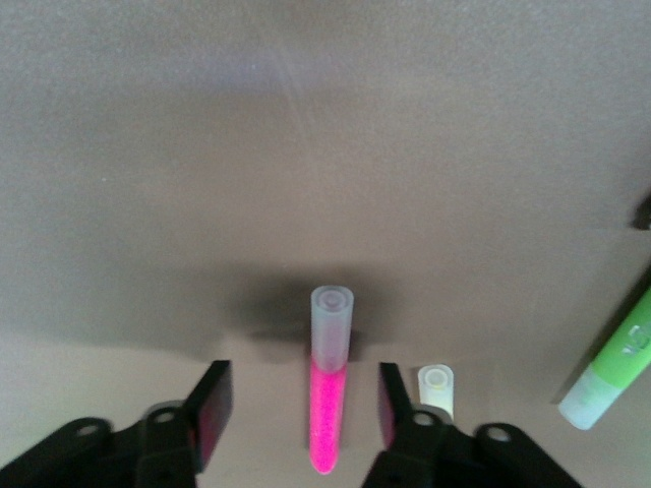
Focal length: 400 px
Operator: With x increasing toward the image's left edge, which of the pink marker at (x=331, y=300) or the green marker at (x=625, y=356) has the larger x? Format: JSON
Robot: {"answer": "the pink marker"}
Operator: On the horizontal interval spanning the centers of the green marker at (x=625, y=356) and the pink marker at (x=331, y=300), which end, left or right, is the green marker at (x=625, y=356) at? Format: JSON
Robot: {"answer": "right"}
